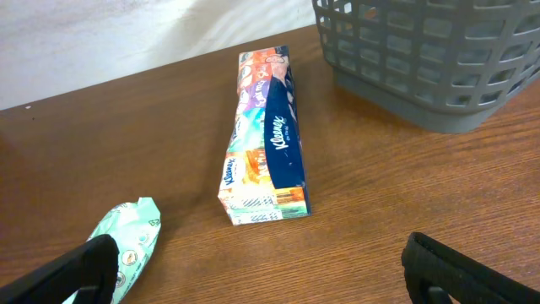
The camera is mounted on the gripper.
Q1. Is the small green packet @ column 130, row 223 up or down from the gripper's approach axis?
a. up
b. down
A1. b.

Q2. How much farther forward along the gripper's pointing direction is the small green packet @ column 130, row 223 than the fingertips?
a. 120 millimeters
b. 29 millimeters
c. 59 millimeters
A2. a.

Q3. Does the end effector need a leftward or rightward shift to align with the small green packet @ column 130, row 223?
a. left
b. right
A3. a.

